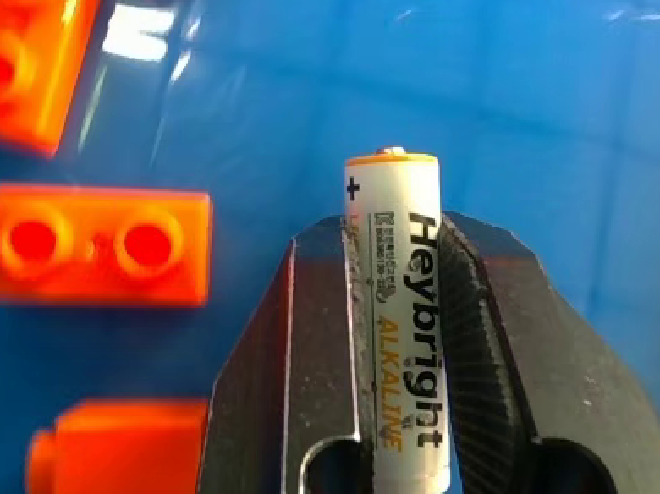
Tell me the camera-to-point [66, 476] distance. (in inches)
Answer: Roughly 3.5 inches
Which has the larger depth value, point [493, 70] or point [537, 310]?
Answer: Point [493, 70]
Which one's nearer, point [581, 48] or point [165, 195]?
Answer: Point [165, 195]
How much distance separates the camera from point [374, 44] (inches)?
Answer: Roughly 4.8 inches
